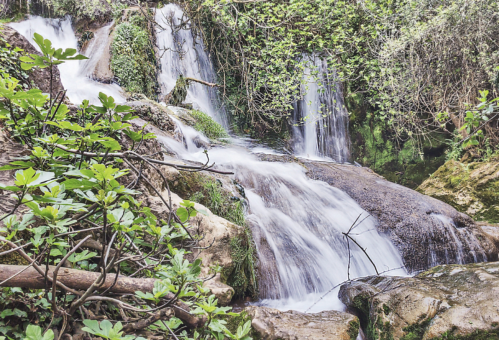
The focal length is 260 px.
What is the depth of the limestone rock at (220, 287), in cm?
191.9
